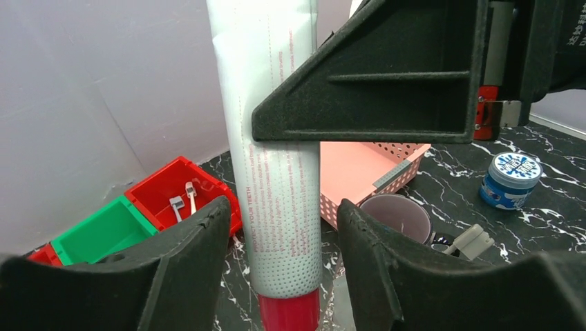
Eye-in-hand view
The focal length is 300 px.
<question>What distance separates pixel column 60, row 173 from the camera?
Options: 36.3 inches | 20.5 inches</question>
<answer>20.5 inches</answer>
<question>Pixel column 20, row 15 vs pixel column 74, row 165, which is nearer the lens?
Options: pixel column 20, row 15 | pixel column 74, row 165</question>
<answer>pixel column 20, row 15</answer>
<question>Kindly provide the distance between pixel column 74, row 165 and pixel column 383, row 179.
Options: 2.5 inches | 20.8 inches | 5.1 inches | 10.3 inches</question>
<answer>20.8 inches</answer>
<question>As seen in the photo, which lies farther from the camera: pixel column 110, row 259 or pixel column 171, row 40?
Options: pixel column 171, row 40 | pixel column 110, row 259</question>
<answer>pixel column 171, row 40</answer>
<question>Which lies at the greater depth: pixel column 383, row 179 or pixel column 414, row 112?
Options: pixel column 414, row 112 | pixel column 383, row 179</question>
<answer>pixel column 383, row 179</answer>
